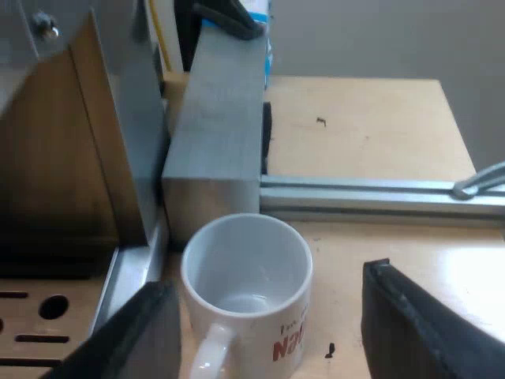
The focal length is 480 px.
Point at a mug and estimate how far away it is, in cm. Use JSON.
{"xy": [249, 268], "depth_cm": 35.0}
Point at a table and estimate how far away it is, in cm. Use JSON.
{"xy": [372, 134], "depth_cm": 55.0}
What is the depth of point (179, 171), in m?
0.375
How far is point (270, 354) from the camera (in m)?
0.299
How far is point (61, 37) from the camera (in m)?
0.212
